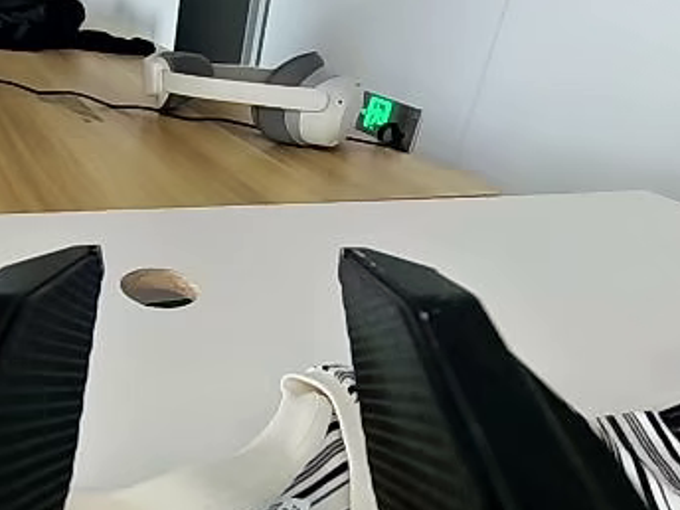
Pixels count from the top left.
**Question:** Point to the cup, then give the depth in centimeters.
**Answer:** Cup not visible.

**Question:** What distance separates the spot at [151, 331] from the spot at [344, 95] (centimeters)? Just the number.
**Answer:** 52.7

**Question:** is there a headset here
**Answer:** Yes.

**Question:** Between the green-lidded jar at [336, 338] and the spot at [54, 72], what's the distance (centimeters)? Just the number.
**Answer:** Not in frame.

